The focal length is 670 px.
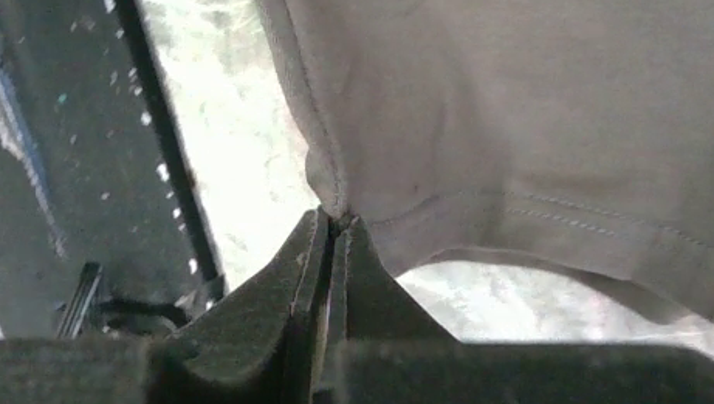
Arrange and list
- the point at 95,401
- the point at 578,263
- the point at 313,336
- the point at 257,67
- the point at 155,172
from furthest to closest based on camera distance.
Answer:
1. the point at 155,172
2. the point at 257,67
3. the point at 578,263
4. the point at 313,336
5. the point at 95,401

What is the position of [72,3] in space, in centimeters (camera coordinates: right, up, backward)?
(-9.7, 6.8, -22.4)

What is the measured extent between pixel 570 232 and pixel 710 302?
38 mm

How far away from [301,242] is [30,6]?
6.59 inches

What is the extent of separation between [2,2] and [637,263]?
226 millimetres

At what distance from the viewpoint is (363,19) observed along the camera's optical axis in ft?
0.609

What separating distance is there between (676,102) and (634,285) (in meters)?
0.053

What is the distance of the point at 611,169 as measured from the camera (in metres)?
0.179

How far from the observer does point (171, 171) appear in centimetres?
24.2

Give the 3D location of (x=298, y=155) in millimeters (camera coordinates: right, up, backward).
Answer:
(-19, 15, -218)

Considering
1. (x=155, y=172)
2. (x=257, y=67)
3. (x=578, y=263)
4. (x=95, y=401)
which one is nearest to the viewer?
(x=95, y=401)

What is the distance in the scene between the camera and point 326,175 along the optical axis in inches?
8.07

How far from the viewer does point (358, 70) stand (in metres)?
0.190

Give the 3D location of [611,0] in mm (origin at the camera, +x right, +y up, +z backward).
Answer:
(63, 50, -162)

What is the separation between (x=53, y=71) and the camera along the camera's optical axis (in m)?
0.239

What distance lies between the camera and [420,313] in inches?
3.66

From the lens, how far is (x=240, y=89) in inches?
8.45

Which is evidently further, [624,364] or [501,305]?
[501,305]

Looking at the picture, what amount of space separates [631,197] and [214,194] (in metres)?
0.136

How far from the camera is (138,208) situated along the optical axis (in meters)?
0.253

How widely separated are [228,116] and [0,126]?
0.100m

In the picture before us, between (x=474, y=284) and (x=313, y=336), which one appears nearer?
(x=313, y=336)
